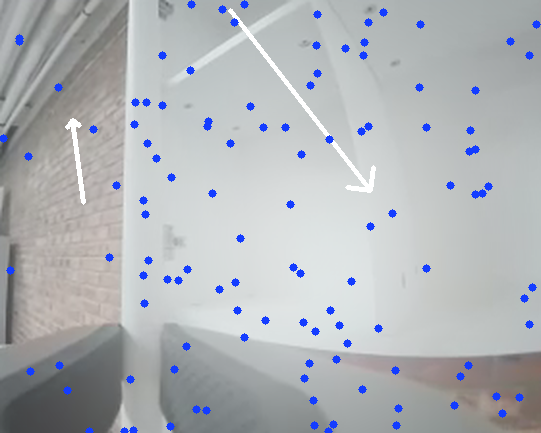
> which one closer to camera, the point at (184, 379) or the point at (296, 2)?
The point at (184, 379).
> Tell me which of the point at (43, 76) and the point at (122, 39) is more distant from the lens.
The point at (43, 76).
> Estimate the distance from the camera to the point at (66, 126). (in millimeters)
About 1273 millimeters.
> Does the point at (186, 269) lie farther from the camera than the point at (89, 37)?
No.
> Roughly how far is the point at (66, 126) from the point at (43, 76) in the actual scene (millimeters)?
About 426 millimeters.
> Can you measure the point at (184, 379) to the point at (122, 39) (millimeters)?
About 1400 millimeters.
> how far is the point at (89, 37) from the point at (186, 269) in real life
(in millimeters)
About 1538 millimeters.
